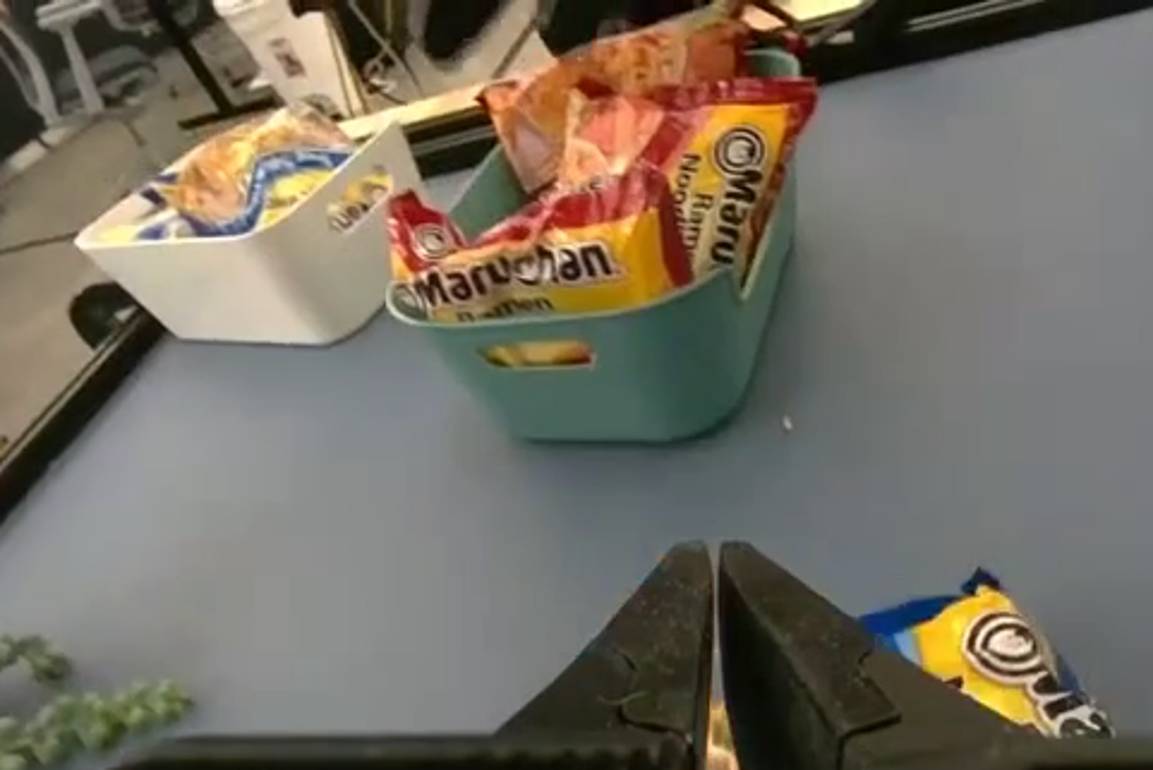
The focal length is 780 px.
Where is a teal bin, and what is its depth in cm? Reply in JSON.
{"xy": [660, 387], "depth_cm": 28.7}
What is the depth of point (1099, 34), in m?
0.45
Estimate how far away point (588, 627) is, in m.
0.27
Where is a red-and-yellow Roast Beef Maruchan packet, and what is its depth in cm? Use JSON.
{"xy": [583, 253], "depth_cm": 25.0}
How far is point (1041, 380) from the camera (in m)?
0.29
